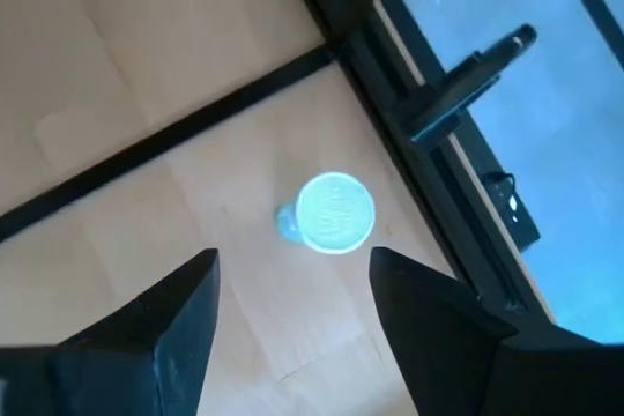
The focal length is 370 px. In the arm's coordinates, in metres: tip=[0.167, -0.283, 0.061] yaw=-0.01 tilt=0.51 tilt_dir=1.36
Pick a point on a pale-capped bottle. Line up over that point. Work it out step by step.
Pale-capped bottle: at (332, 214)
Spot straight below the gripper: (267, 265)
Offset right in the image ≈ 0.013 m
Offset up in the image ≈ 0.017 m
Image right, in the arm's axes = (cos(yaw), sin(yaw)) = (cos(-0.01), sin(-0.01)) = (1.000, -0.010)
Image up, in the arm's axes = (-sin(yaw), cos(yaw)) = (0.010, 1.000)
Move = offset right × image right + offset up × image up = 0.013 × (1.000, -0.010) + 0.017 × (0.010, 1.000) = (0.013, 0.017) m
Goal = tip + move = (0.167, -0.283) + (0.013, 0.017) = (0.180, -0.266) m
Distance to move = √(0.013² + 0.017²) = 0.021 m
Lined up before moving (within 0.02 m)? 0.021 ≥ 0.02, so no
